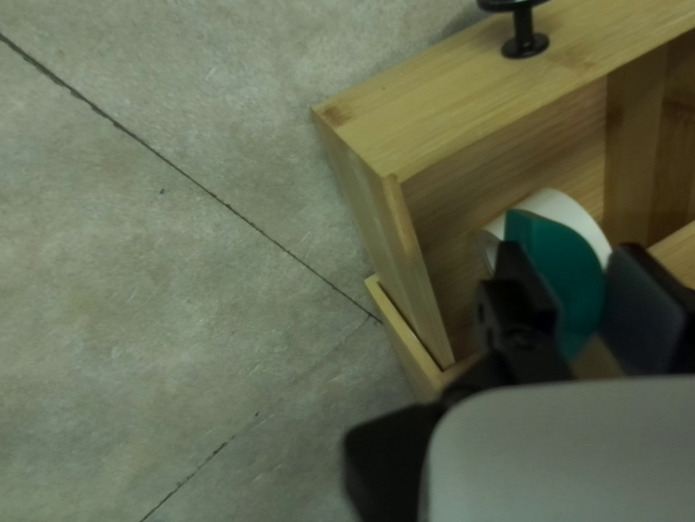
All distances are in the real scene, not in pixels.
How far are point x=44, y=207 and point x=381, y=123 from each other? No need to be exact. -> 0.13 m.
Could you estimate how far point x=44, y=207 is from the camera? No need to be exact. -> 0.20 m.
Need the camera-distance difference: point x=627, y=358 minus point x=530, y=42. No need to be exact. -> -0.05 m.
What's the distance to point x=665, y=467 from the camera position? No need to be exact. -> 0.07 m.
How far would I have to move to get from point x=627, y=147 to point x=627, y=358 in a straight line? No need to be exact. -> 0.17 m.
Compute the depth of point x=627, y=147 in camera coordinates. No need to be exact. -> 0.27 m.
